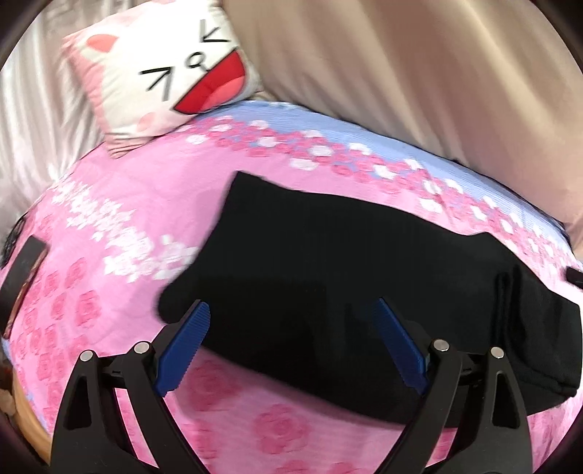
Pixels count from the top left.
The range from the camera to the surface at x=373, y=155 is 34.1 cm.
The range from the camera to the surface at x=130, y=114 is 27.5 cm.
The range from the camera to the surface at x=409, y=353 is 7.0 cm.
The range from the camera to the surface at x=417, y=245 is 18.8 cm.
